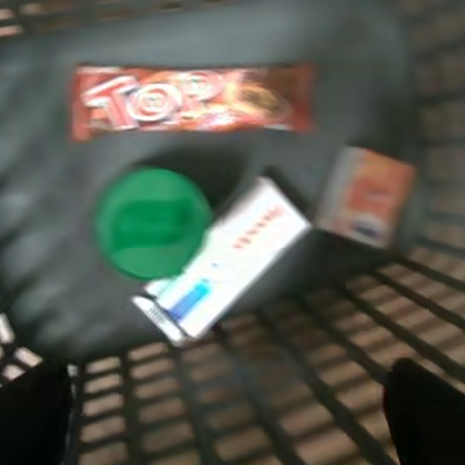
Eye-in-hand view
Query: In gripper terms, how much left/right and up/down until the tool tip points at the packet seen at [128, 98] in centimetres? Format: JSON Count right and up as positive.
Result: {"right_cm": -6.7, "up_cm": 2.8}
Query: How far is it, along the gripper's heading, from the fingertips to the packet seen at [128, 98] in centimetres? Format: JSON
Result: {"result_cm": 22.9}
